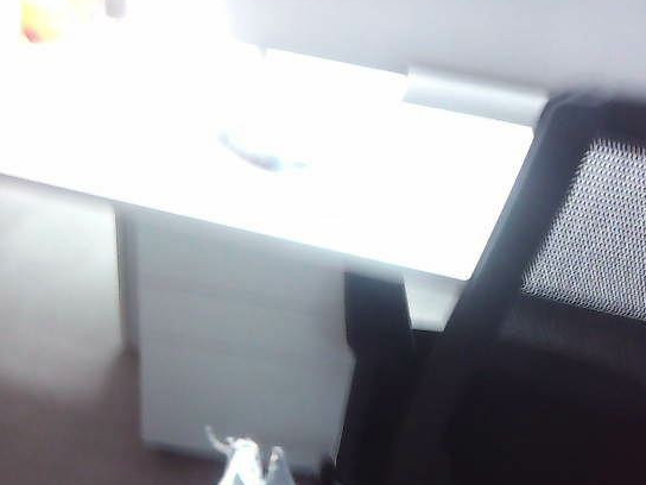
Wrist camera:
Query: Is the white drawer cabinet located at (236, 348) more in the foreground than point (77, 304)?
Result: Yes.
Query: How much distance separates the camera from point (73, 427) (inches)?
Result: 43.6
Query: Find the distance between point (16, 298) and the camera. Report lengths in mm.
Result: 1420
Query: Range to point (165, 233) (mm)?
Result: 832
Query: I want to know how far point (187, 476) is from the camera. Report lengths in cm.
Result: 104.8
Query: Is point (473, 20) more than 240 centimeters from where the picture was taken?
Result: No.
